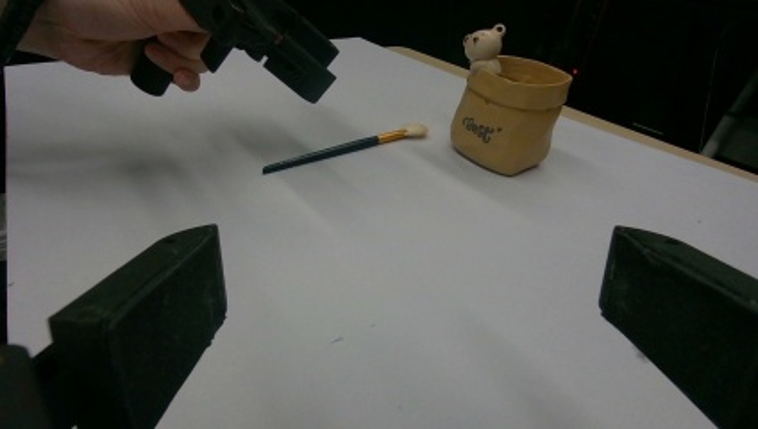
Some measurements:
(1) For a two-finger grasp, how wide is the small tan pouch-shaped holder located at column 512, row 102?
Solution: It's about 73 mm across.
